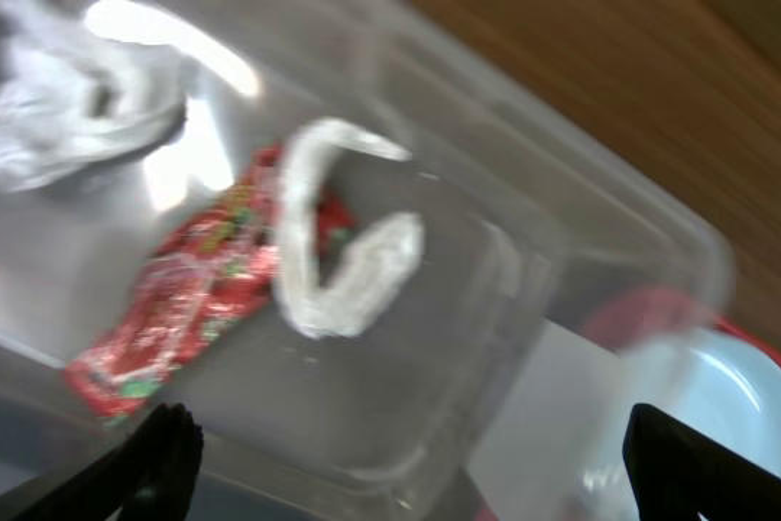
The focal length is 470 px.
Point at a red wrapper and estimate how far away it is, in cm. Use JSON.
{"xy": [207, 274], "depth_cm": 19.8}
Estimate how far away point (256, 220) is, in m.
0.20
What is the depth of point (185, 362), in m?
0.20
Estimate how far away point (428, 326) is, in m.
0.24
